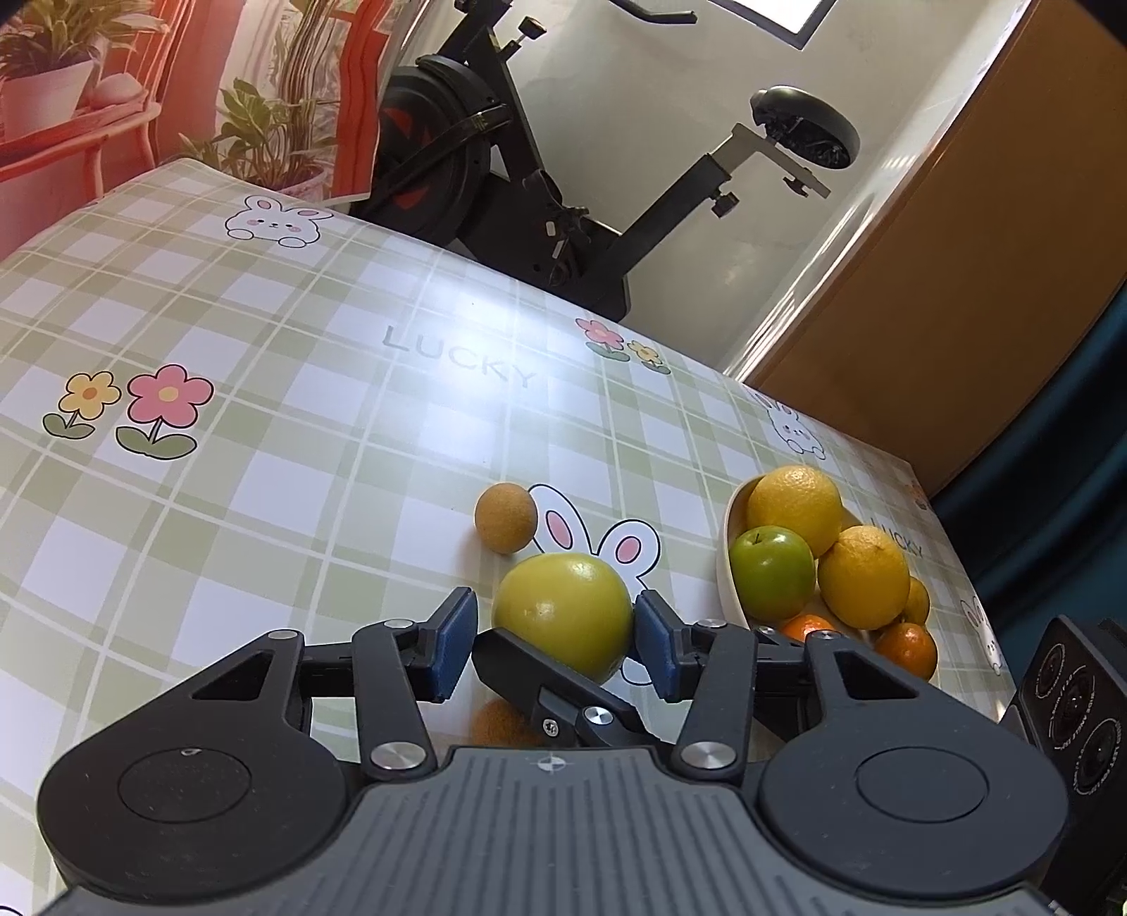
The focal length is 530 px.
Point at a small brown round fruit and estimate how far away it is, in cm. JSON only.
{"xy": [506, 510], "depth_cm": 20.1}
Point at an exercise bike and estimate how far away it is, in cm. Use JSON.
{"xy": [451, 106], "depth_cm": 86.1}
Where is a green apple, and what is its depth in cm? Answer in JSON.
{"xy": [773, 561], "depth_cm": 22.6}
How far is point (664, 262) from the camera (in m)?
1.210
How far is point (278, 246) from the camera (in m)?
0.282
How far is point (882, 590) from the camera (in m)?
0.242
